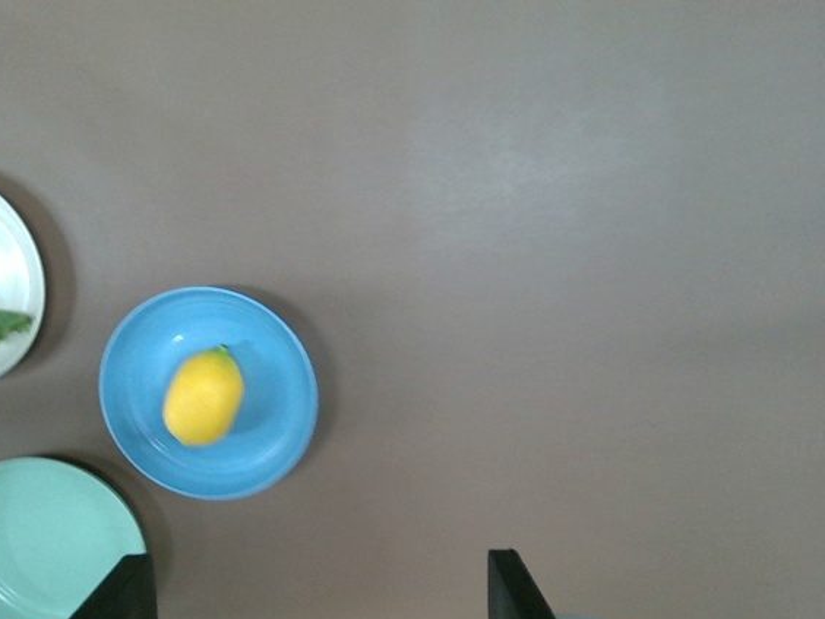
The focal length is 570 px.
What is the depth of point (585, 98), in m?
0.48
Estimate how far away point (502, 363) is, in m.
0.52
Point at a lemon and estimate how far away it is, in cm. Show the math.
Location: (205, 391)
Edge pixels: (186, 443), (223, 346)
Span in the image = √((223 - 186)² + (443 - 346)²) = 104 px
Real span ≈ 9.0 cm
Depth = focal length × real span / span in the image = 570 × 9.0 / 104 = 49.3 cm
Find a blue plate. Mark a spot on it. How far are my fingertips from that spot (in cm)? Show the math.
Where the fingertips would meet: pixel (323, 559), depth ≈ 16.4 cm
Blue plate: pixel (179, 322), depth ≈ 52.5 cm
Ahead = object depth - fingertip depth = 52.5 - 16.4 = 36.1 cm
Right of the fingertips ≈ -15.7 cm
Down from the fingertips ≈ -8.8 cm
Total distance = √(ahead² + right² + down²) = √(36.1² + (-15.7)² + (-8.8)²) = 40.3 cm
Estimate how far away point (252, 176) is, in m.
0.50
